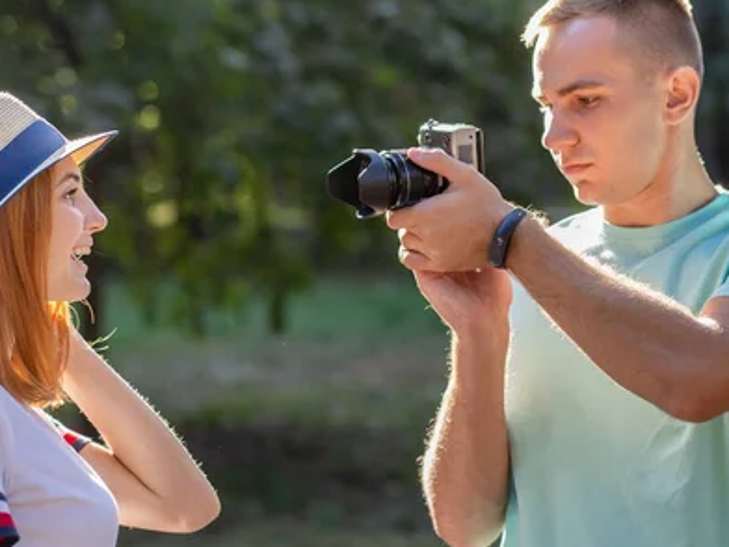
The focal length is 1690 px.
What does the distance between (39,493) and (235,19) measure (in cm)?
622

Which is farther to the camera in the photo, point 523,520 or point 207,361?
point 207,361

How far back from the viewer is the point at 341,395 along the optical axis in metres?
12.8

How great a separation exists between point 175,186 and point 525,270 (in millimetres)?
7175

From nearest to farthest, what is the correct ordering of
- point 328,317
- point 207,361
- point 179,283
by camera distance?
point 179,283, point 207,361, point 328,317

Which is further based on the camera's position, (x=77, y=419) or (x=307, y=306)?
(x=307, y=306)

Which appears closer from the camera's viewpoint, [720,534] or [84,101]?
[720,534]

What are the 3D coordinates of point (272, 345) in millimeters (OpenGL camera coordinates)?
(-888, -690, -16355)

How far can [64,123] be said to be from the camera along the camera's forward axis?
689cm

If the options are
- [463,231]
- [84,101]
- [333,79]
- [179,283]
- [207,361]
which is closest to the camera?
[463,231]

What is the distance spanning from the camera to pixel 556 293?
227 centimetres

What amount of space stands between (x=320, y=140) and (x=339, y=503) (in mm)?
2031

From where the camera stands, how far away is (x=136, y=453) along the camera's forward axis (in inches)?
103

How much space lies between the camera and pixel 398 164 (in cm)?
229

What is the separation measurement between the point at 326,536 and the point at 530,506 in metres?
5.81

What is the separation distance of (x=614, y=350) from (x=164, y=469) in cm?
78

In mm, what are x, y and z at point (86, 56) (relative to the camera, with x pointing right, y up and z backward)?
(-1216, 948, -7411)

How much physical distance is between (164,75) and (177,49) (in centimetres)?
14

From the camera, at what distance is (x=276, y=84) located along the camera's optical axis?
8260 mm

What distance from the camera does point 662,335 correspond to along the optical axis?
7.33ft

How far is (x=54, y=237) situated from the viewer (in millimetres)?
2271

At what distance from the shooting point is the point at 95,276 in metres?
8.92

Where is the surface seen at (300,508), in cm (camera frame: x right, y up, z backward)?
(-34, -124, -896)
